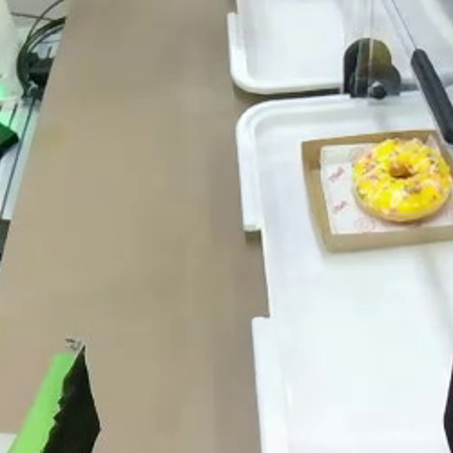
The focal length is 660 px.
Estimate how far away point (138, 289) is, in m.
0.580
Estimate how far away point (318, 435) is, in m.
0.458
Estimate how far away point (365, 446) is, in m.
0.448
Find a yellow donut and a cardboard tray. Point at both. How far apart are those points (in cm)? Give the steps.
Yellow donut: pixel (403, 178), depth ≈ 61.4 cm
Cardboard tray: pixel (417, 232), depth ≈ 57.5 cm
Difference across the image ≈ 4.9 cm
Depth difference = 61.4 − 57.5 = 3.9 cm
Total distance = √(difference across the image² + depth difference²) = √(4.9² + 3.9²) = 6.3 cm
